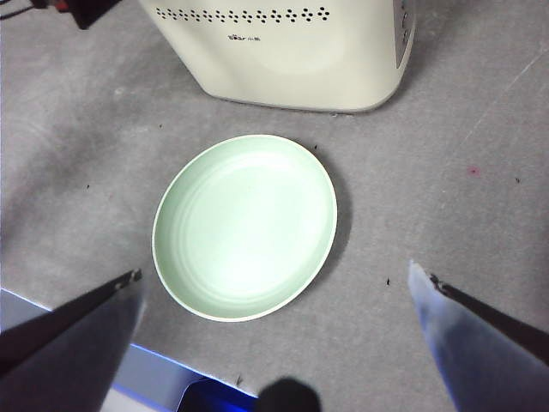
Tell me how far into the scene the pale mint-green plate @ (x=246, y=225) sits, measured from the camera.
About 16.2 inches.
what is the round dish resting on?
a grey surface
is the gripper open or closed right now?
wide open
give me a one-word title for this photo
tabletop
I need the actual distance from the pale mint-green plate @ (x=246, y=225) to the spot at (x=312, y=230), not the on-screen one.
About 2.8 inches.
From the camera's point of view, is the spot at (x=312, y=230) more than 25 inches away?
No.
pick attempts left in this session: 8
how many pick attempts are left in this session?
there are 8 pick attempts left.
